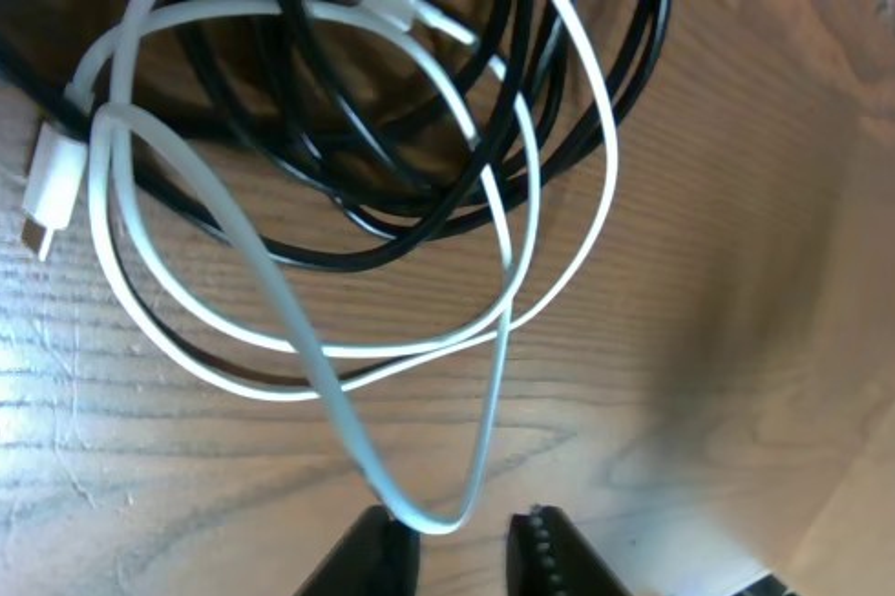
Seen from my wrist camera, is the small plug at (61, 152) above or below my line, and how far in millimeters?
Shift 55 millimeters up to line up.

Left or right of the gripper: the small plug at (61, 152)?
Left!

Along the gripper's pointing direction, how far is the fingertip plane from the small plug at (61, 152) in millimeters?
Roughly 33 millimeters.

